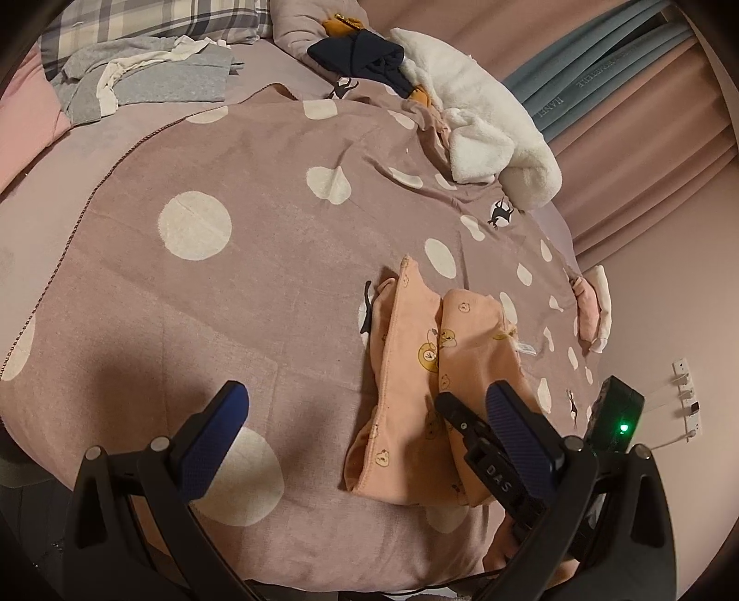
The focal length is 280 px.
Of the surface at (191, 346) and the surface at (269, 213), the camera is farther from the surface at (269, 213).
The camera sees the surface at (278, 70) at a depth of 383 mm.
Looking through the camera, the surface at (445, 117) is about 507 mm away.
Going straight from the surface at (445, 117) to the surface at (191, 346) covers 622 mm.
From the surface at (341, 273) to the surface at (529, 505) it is 245 mm.
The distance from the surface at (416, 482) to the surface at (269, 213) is 258 mm.
